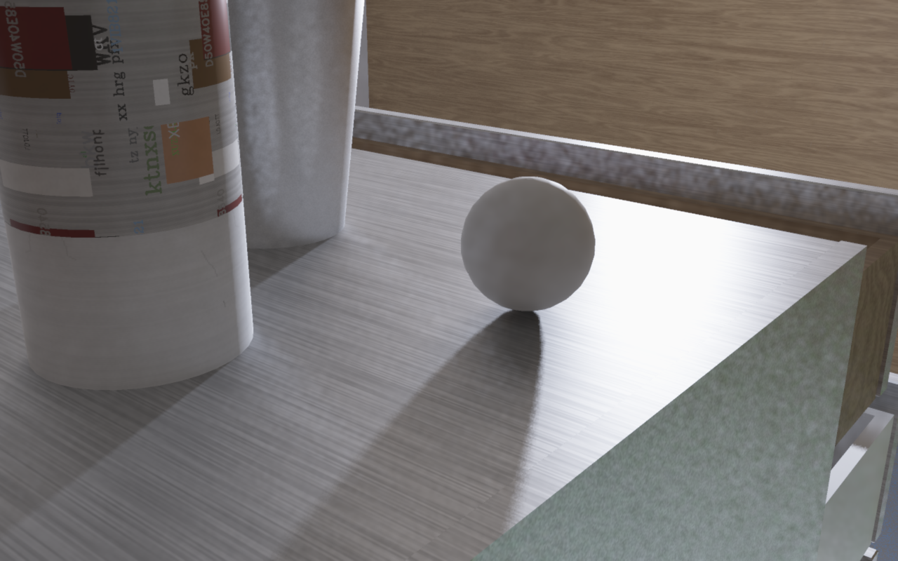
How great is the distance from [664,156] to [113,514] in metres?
0.404

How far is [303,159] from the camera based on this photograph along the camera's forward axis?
331 millimetres

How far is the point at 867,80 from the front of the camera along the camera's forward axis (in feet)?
9.552

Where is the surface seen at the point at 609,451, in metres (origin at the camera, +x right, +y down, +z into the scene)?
(0.035, 0.038, 0.210)

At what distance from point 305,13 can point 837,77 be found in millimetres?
2992

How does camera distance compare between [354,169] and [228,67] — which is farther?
[354,169]

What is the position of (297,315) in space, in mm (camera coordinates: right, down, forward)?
(-45, 11, 283)

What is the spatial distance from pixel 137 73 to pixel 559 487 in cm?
13.0

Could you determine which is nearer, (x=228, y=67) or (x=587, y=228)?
(x=228, y=67)

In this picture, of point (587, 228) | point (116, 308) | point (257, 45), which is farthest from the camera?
point (257, 45)

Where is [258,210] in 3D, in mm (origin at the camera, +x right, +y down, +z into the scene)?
(-67, -25, 335)

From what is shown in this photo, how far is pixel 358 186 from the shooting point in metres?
0.422

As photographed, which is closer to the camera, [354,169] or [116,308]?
[116,308]

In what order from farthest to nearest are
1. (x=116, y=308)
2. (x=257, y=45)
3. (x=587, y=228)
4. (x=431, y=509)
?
(x=257, y=45), (x=587, y=228), (x=116, y=308), (x=431, y=509)

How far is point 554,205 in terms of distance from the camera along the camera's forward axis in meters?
0.267

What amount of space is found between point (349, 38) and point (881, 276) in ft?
0.884

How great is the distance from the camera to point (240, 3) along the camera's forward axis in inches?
11.89

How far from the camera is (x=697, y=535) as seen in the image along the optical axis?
26.8 centimetres

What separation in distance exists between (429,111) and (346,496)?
405.0 cm

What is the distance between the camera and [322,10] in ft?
1.027

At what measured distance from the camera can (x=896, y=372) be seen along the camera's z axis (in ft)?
10.127

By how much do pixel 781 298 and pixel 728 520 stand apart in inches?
2.75

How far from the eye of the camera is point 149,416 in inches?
8.86
